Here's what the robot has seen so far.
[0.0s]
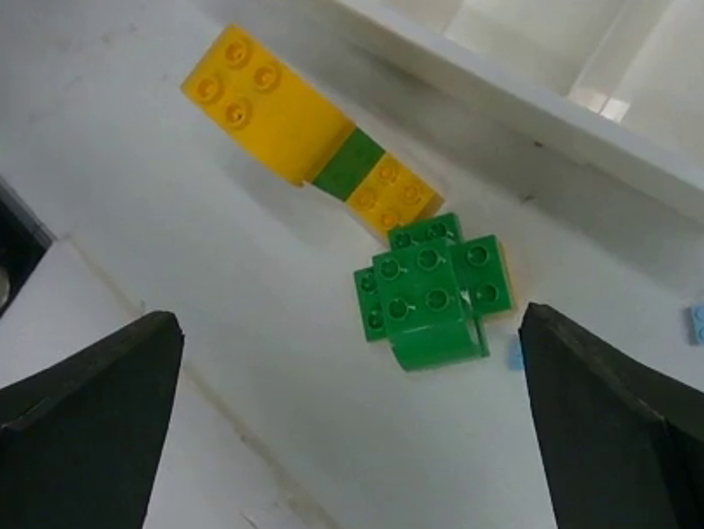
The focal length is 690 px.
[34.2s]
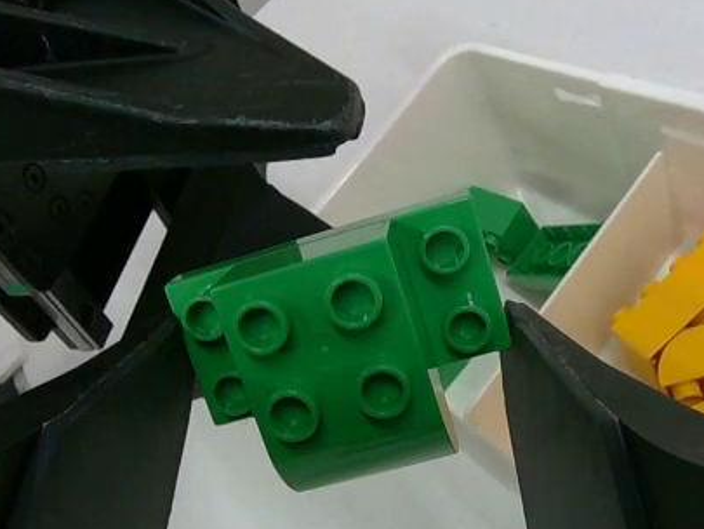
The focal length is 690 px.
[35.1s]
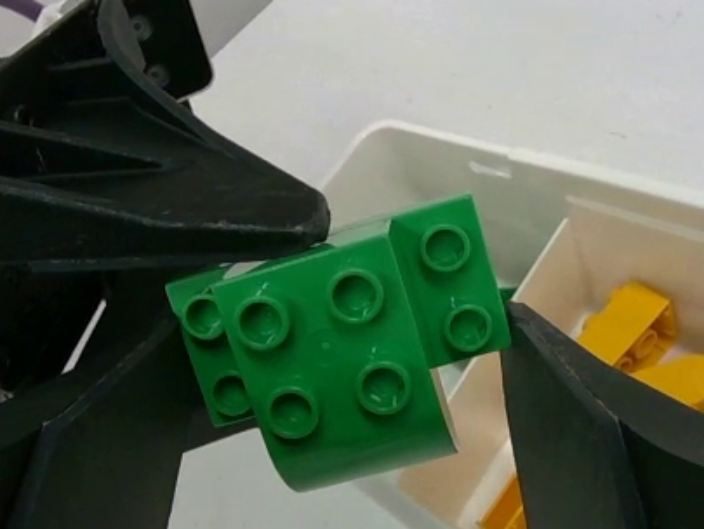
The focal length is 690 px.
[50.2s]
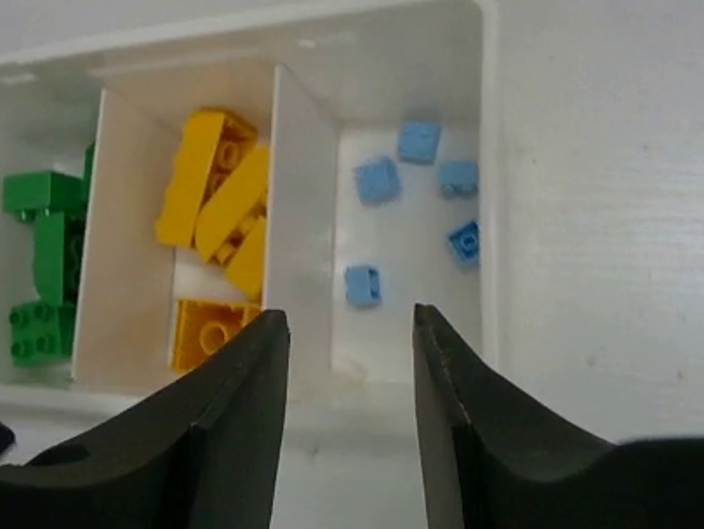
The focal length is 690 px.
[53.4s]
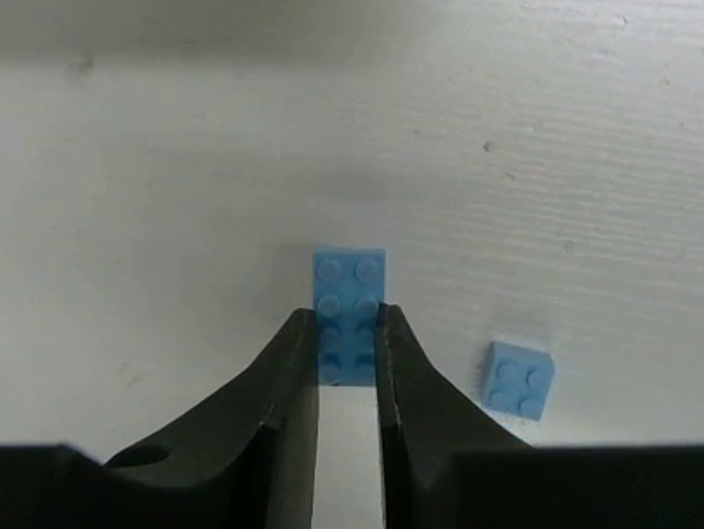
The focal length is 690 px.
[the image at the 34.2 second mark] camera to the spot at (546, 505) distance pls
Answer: Roughly 11.0 cm.
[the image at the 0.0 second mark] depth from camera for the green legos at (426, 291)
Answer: Somewhere near 26.4 cm.
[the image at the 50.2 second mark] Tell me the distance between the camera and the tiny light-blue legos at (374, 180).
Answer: That's 30.8 cm.
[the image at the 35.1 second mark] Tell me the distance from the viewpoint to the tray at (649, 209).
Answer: The camera is 24.1 cm from the tray at (649, 209).
